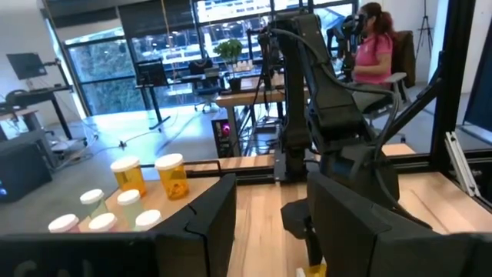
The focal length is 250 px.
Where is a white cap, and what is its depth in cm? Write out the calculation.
Location: (170, 161)
Endpoints: (155, 166), (182, 157)
Size in the image = sqrt((182 - 155)**2 + (166 - 157)**2) = 28 px
Real size ~ 4.3 cm
Depth = focal length * real size / size in the image = 250 * 4.3 / 28 = 38.4 cm
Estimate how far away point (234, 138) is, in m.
2.288
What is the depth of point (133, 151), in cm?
327.3
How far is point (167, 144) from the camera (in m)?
3.366
